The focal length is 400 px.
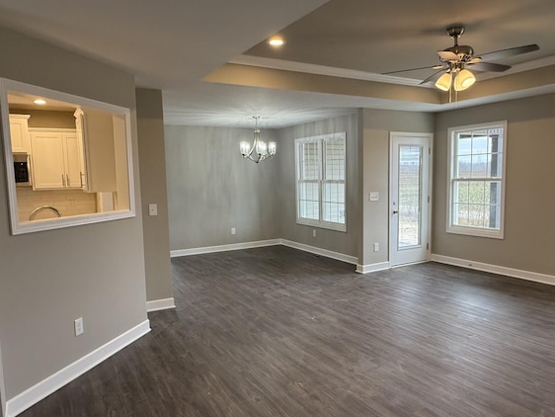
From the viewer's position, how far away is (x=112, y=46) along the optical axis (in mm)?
2974

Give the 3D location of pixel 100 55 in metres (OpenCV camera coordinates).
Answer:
(-1.39, -1.20, 3.19)

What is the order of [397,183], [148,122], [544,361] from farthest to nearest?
[397,183] > [148,122] > [544,361]

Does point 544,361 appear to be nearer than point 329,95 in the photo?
Yes

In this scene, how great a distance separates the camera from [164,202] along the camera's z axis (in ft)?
14.9

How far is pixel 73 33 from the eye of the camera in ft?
8.80

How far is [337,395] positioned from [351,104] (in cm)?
407

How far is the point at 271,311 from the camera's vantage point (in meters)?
4.50

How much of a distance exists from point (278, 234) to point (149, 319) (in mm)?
4804

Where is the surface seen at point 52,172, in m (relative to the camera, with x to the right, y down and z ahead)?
(-2.81, -0.45, 5.07)

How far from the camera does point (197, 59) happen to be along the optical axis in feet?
10.9

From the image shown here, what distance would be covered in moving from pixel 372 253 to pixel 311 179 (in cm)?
221

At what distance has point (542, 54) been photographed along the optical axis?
4424 mm

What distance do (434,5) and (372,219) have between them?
359cm

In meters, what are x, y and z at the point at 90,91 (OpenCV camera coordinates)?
(-1.52, -0.95, 3.30)

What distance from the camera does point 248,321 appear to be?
4.21 meters

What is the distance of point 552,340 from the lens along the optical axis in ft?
11.4

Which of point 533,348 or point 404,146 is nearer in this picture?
point 533,348

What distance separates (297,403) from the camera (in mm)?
2654

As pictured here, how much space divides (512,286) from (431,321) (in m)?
1.94

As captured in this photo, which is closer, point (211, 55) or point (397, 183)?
point (211, 55)

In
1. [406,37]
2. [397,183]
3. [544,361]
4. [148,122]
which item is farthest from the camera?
[397,183]

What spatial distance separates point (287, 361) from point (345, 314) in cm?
123
